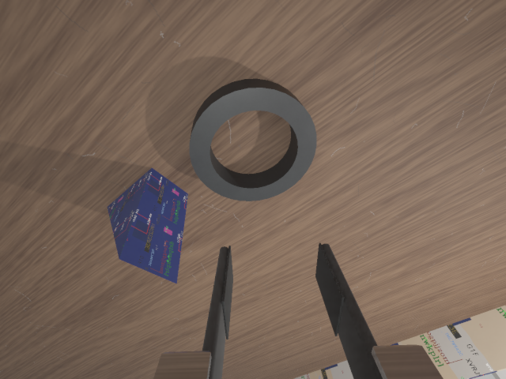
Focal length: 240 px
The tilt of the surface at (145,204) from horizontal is 90 degrees.
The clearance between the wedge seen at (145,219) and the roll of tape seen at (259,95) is 0.035 m.
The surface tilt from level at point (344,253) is 0 degrees.
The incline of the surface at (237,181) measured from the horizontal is 89 degrees.
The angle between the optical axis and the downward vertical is 40 degrees.
